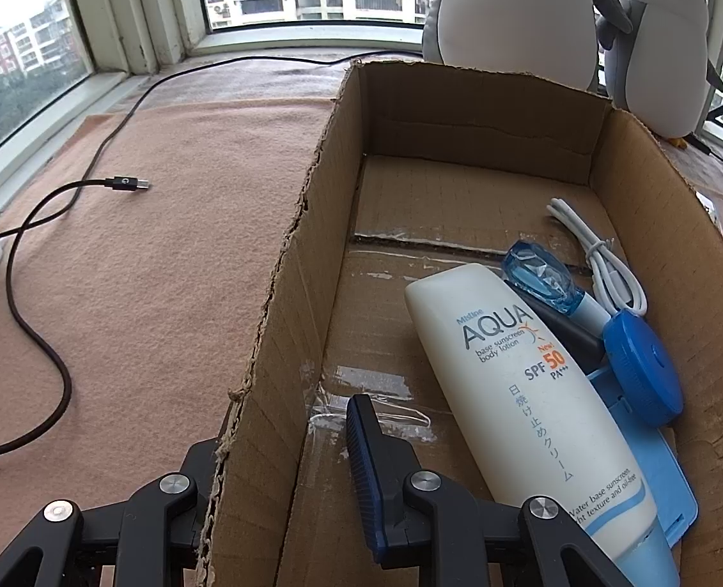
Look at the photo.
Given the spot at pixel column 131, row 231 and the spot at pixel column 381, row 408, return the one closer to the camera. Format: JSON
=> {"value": "spot at pixel column 381, row 408"}
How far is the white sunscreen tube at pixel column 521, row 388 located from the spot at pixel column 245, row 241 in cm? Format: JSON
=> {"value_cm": 14.4}
